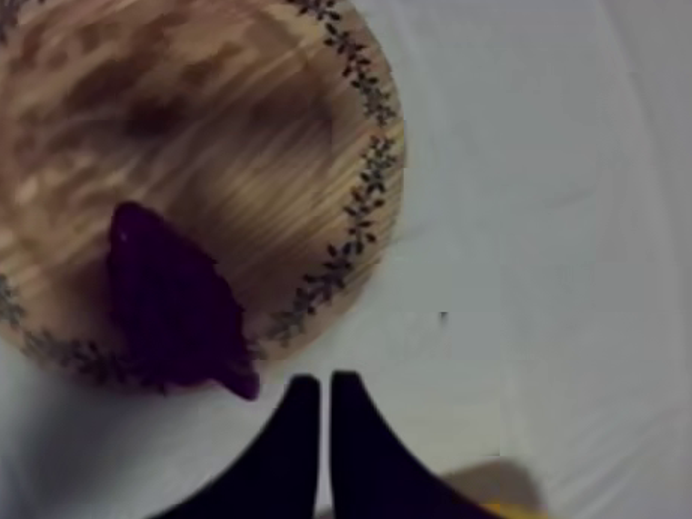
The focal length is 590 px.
What is the depth value of the counter at (607,246)? 0.429 m
Checking: how far is point (96,269) from my camera right now? 0.314 m
Where along the depth axis is point (463,224), counting from the camera? 0.387 m
Give me the depth of point (505,116). 0.397 m
What distance separates point (566,351) from the camera? 0.419 m
Estimate the distance from the camera to point (461,96). 0.385 m
